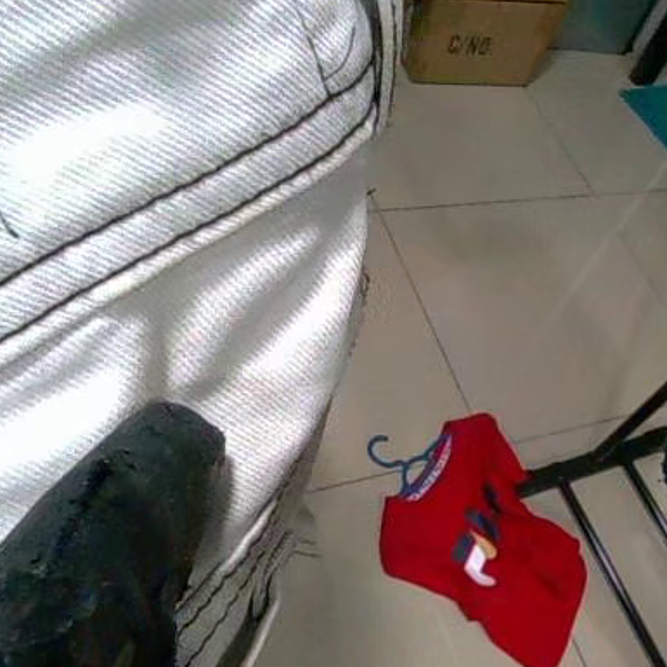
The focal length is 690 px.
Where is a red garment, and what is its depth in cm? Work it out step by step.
Position in the image: (461, 511)
Opposite edges: (418, 479), (580, 595)
Span in the image = √((580 - 418)² + (595 - 479)²) = 199 px
True span ≈ 27.9 cm
Depth = focal length · true span / span in the image = 690 · 27.9 / 199 = 96.7 cm
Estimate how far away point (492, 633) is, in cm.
93.5
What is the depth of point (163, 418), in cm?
9.6
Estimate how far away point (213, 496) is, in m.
0.09
